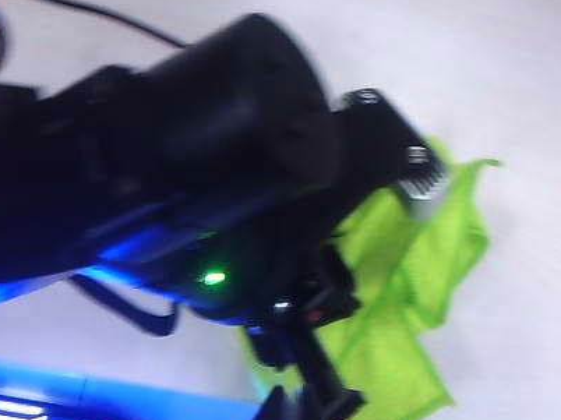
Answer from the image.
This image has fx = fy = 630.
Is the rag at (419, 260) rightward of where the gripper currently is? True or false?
true
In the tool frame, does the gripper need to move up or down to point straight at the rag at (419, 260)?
down
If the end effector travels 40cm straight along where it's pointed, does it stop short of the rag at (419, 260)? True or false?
false
